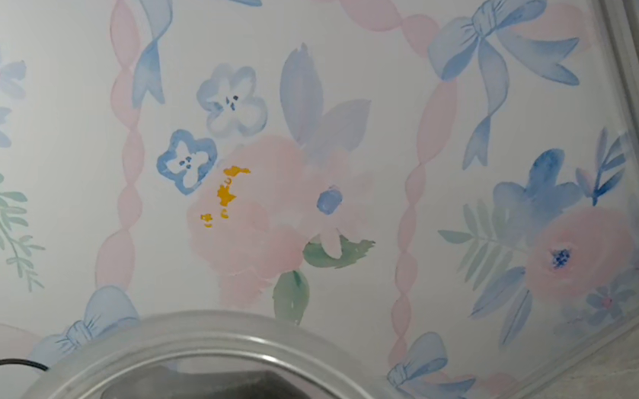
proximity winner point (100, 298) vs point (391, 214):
point (100, 298)
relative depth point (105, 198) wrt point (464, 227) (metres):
-0.147
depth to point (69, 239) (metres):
0.513
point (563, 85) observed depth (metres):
0.658
